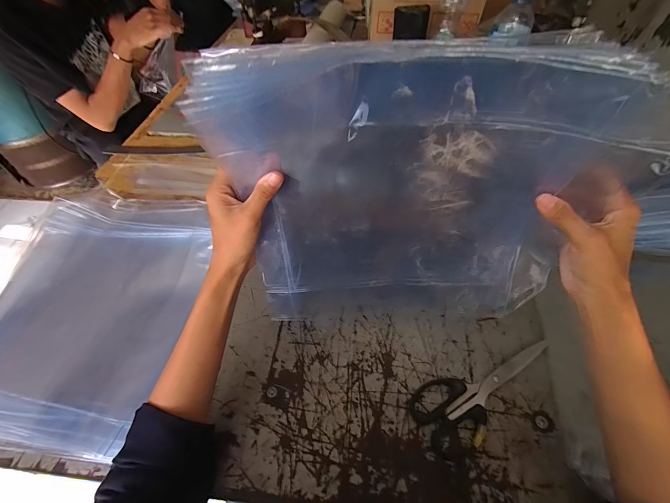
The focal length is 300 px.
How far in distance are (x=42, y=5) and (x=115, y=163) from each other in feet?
1.871

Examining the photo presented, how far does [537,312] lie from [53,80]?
1185 mm

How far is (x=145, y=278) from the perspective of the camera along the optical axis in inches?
17.03

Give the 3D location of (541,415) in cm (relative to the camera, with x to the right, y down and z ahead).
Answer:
(22.8, 18.1, 33.3)

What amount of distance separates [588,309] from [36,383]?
586 millimetres

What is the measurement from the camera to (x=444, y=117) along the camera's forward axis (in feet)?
0.779

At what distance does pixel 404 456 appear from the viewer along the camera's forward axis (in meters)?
0.312

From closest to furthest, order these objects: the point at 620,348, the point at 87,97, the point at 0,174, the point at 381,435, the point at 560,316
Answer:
the point at 620,348
the point at 381,435
the point at 560,316
the point at 87,97
the point at 0,174

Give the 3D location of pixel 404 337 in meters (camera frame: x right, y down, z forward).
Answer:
(0.089, 0.111, 0.387)

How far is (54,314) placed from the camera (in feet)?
1.334

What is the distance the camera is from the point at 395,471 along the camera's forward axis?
30.6cm

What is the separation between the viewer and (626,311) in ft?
0.822

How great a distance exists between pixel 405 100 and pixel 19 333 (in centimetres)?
54.1

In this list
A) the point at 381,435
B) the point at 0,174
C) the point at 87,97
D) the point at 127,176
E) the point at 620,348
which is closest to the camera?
the point at 620,348

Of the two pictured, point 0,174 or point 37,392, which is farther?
point 0,174

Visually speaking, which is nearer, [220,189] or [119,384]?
[220,189]

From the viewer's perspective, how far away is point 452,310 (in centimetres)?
40.4

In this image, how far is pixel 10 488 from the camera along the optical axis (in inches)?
54.34

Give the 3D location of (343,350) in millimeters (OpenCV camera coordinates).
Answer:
(10, 125, 380)

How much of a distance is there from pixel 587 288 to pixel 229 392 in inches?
15.17

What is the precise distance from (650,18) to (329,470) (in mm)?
2055

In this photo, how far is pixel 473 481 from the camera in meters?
0.297
